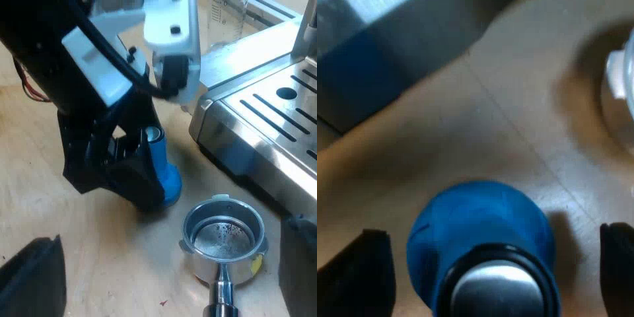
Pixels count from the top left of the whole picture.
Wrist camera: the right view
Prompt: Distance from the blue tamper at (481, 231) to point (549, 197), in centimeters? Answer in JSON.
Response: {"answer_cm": 5.5}

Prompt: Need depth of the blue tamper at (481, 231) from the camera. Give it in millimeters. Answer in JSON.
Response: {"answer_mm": 101}

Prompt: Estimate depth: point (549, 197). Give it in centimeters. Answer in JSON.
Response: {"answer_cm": 14.9}

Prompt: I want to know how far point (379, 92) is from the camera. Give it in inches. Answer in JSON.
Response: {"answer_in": 4.9}

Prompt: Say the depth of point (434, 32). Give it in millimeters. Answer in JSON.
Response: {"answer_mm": 118}

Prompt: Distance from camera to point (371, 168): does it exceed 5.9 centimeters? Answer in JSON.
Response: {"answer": true}

